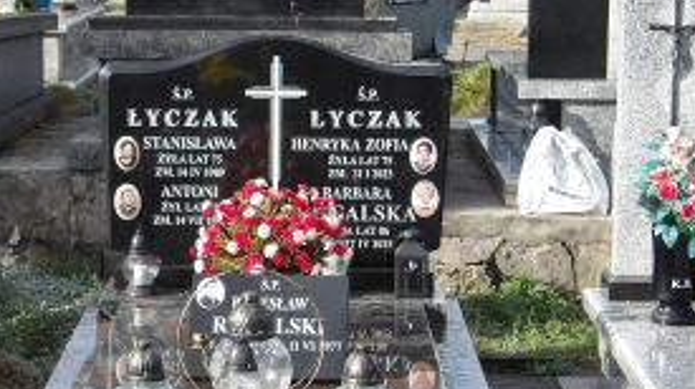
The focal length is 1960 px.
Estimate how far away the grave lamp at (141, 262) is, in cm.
540.3
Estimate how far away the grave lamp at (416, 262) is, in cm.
512.6
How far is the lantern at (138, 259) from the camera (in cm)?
540.3
